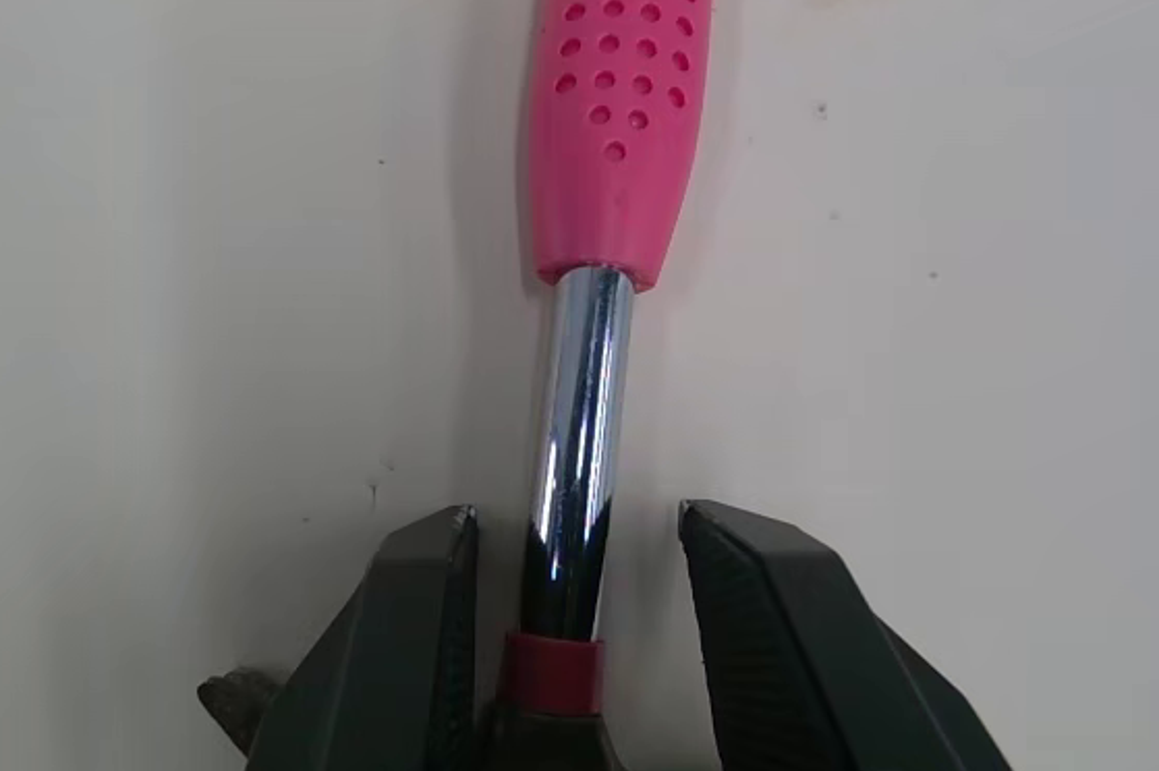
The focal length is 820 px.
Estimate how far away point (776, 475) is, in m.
0.10
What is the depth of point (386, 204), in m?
0.10
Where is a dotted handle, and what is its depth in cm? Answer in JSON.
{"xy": [627, 17], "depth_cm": 9.5}
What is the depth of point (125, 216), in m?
0.10
